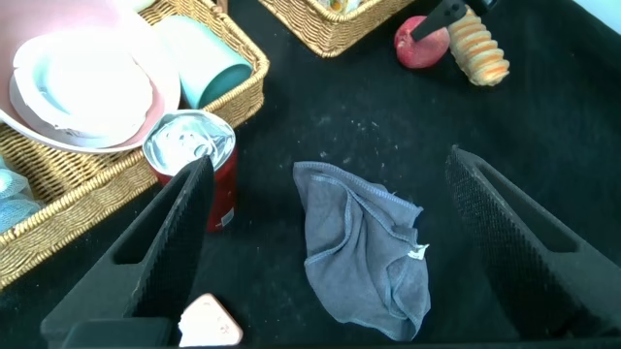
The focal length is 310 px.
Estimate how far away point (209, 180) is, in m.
0.11
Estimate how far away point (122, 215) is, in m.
0.32
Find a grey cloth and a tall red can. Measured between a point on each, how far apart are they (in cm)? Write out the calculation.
Grey cloth: pixel (365, 265), depth ≈ 30.8 cm
Tall red can: pixel (190, 135), depth ≈ 20.7 cm
Gap across the image ≈ 17.8 cm
Depth gap = 30.8 - 20.7 = 10.1 cm
Distance = √(gap across the image² + depth gap²) = √(17.8² + 10.1²) = 20.5 cm
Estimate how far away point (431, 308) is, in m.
0.34
